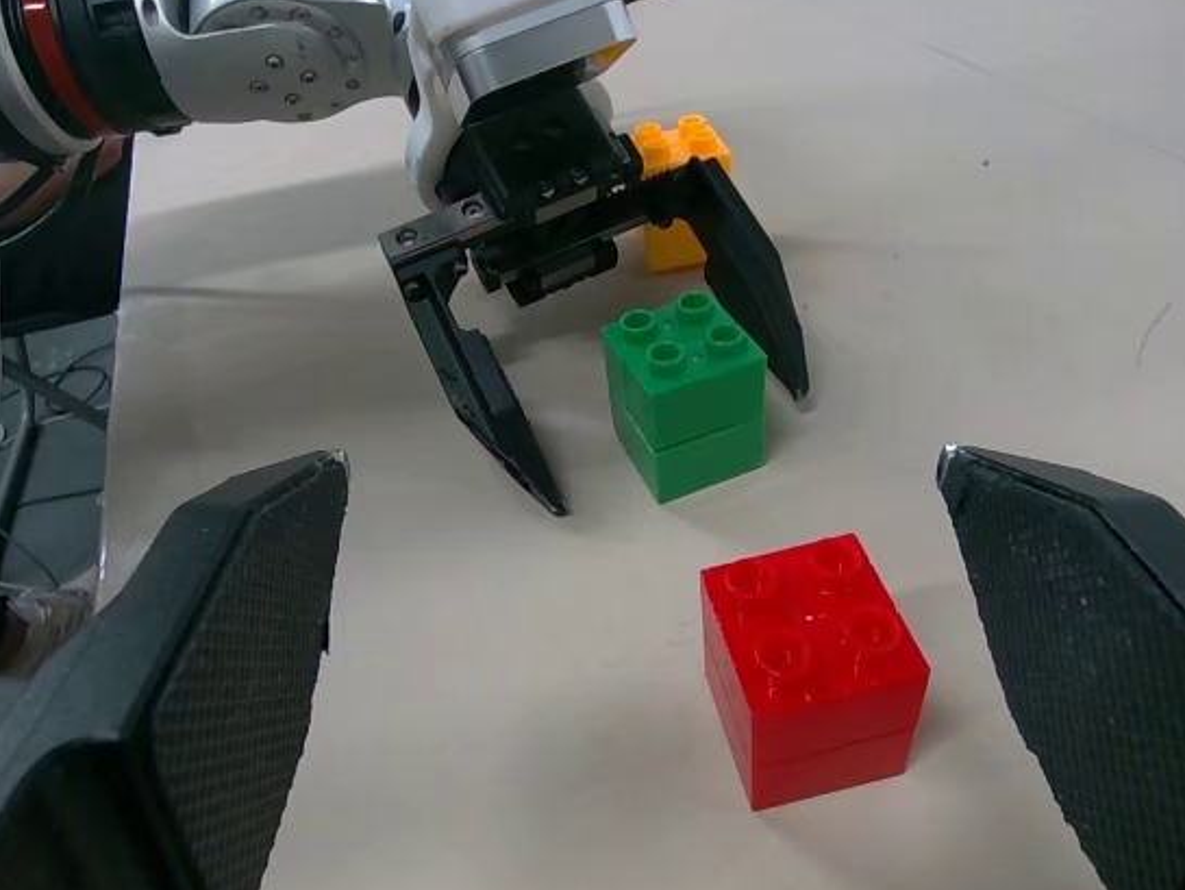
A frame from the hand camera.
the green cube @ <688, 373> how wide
My estimate is 3.7 centimeters.
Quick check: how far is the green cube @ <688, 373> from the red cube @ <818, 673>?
My estimate is 7.9 centimeters.
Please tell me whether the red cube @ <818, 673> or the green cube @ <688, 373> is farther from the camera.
The farther one is the green cube.
